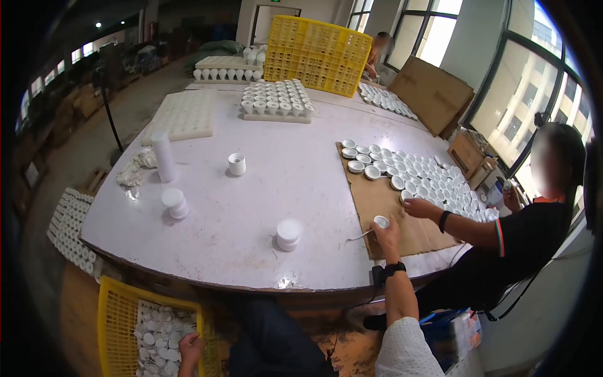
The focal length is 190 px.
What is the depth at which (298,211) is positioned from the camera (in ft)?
2.039

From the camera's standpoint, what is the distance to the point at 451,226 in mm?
468

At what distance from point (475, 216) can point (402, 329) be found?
100.1cm

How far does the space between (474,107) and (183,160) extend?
2.347 meters

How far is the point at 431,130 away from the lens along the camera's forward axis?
1534mm

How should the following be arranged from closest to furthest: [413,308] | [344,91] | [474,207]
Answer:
[413,308] → [474,207] → [344,91]

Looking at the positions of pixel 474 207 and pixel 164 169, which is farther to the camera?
pixel 474 207

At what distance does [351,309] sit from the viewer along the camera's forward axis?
105.6 centimetres

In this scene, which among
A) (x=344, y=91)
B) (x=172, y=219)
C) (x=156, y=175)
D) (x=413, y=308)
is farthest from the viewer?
(x=344, y=91)

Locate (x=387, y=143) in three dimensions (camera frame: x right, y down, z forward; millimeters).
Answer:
(505, -264, 1103)

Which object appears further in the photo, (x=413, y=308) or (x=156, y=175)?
(x=156, y=175)

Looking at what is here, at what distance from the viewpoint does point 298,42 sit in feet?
3.965

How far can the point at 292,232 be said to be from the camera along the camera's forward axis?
1.651 feet

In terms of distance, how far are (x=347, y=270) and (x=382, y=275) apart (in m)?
0.104

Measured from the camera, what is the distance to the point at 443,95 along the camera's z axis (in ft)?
4.867

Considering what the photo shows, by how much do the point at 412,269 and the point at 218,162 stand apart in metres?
0.817

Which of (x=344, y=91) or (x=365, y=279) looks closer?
(x=365, y=279)

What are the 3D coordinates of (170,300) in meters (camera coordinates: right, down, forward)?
(-0.620, 0.525, 0.601)

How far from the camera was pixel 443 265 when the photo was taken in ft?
1.921

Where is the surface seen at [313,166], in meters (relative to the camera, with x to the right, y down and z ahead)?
(0.031, -0.079, 0.800)

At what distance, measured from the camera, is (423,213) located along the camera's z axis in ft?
1.912

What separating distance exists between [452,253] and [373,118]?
1092 millimetres

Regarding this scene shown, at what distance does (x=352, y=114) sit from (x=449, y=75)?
4.469ft
